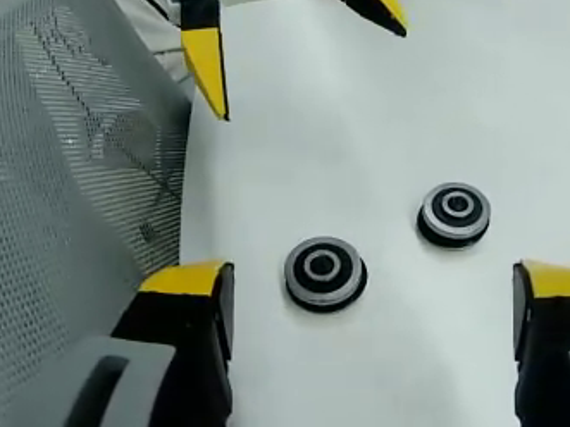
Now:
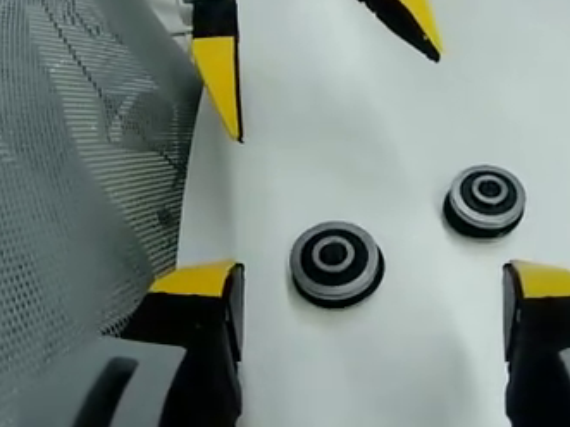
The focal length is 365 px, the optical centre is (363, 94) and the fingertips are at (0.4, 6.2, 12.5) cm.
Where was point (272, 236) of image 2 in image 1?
[265, 248]
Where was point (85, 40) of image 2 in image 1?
[69, 60]
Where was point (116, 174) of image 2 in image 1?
[106, 193]
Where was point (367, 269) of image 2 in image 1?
[352, 278]
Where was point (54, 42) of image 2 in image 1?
[43, 64]
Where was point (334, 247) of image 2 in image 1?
[323, 259]
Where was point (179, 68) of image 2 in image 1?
[162, 86]
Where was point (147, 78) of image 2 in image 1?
[131, 96]
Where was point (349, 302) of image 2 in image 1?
[337, 307]
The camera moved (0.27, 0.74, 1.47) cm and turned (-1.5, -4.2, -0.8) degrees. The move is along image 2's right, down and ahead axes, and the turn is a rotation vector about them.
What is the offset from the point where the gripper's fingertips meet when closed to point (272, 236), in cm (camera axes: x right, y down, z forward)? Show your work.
Match in image 1: (265, 248)
Lens distortion: too large to triangulate
Estimated depth ≈ 18.3 cm
Right of the camera ≈ -4.9 cm
Down from the camera ≈ 7.7 cm
From the fingertips = (right, down, depth) - fingertips = (-4.9, 7.7, 18.3) - (0.4, 6.2, 12.5) = (-5.3, 1.5, 5.8) cm
Between the fingers? no
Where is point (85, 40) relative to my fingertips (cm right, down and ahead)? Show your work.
Match in image 1: (69, 60)
Lens distortion: too large to triangulate
Estimated depth ≈ 20.1 cm
Right of the camera ≈ -19.7 cm
Down from the camera ≈ -3.8 cm
From the fingertips = (right, down, depth) - fingertips = (-19.7, -3.8, 20.1) - (0.4, 6.2, 12.5) = (-20.1, -10.0, 7.6) cm
Between the fingers? no
